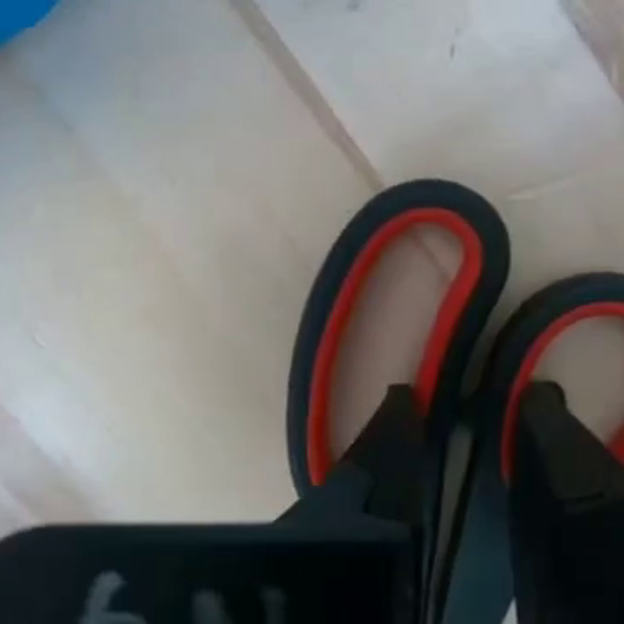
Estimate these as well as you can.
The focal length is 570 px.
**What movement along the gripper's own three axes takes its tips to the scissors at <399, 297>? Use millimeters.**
For the jaws to reach the scissors at <399, 297>, they need to travel 8 millimetres left, 25 millimetres up and 6 millimetres back.

